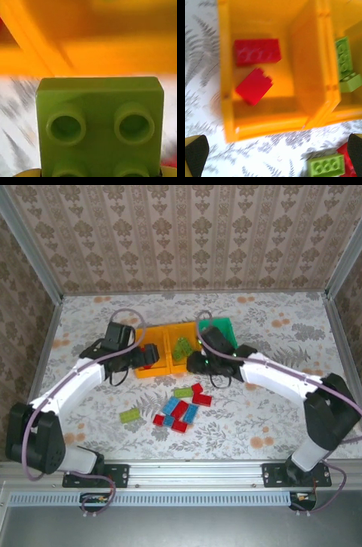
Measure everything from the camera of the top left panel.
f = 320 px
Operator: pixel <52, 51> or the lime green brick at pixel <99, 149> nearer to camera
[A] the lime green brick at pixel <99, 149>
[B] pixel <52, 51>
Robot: A
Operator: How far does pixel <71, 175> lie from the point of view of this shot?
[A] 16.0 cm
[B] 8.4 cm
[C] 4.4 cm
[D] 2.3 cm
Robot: B
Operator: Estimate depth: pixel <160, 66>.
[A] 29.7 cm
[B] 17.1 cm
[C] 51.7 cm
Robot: B
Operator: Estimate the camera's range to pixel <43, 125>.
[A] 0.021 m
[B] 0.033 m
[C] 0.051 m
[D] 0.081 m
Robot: D
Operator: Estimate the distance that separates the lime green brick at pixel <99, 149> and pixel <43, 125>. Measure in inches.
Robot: 0.6 in
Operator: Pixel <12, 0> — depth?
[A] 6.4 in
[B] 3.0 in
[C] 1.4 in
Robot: A
